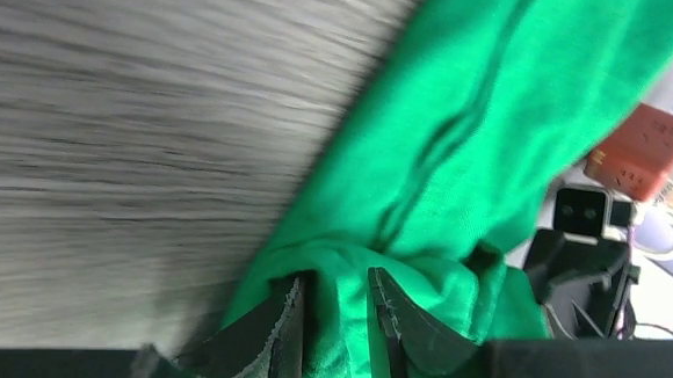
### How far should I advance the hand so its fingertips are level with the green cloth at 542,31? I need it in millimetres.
67 mm or so.

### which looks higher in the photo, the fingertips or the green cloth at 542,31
The green cloth at 542,31 is higher in the photo.

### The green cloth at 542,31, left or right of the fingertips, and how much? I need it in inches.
Just about 2.8 in to the right.

